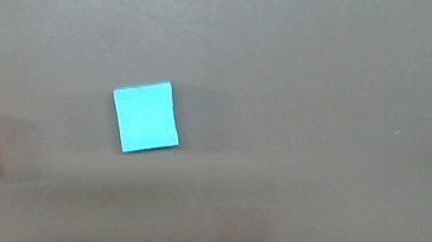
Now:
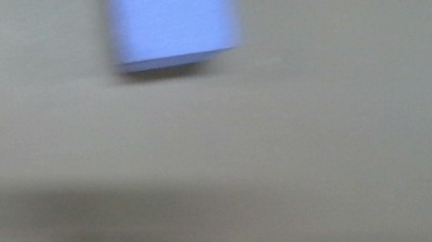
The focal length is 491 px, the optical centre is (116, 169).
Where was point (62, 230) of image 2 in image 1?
[209, 85]
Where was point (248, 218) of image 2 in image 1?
[327, 78]
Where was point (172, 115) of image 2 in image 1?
[281, 11]
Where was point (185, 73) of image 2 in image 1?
out of view
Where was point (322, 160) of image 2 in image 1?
[379, 40]
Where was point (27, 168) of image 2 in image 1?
[189, 45]
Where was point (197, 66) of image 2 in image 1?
out of view
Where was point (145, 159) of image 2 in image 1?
[263, 39]
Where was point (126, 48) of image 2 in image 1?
out of view
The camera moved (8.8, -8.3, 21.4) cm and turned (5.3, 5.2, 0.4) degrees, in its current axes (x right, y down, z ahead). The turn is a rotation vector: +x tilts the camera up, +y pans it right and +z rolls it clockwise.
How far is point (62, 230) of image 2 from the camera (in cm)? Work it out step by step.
In image 1: (209, 85)
Lens distortion: small
Corrected for the turn = (209, 85) rotated by (-5.3, -5.2, -0.4) degrees = (162, 131)
Parallax in x = 162 − 62 = 100 px
Pixels from centre = 162 − 116 = 46 px
Depth = (focal length × move right − pixels from centre × move ahead) ÷ parallax = (491 × 8.8 − 46 × 21.4) ÷ 100 = (4320.8 − 984.4) ÷ 100 = 3336.4 ÷ 100 = 33.4 cm
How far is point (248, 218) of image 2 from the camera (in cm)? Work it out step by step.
In image 1: (327, 78)
Lens distortion: small
Corrected for the turn = (327, 78) rotated by (-5.3, -5.2, -0.4) degrees = (273, 125)
Parallax in y = 125 − 218 = -93 px
Pixels from centre = 125 − 169 = -44 px
Depth = (focal length × move down − pixels from centre × move ahead) ÷ parallax = (491 × (-8.3) − (-44) × 21.4) ÷ (-93) = (-4075.3 − (-941.6)) ÷ (-93) = -3133.7 ÷ (-93) = 33.7 cm
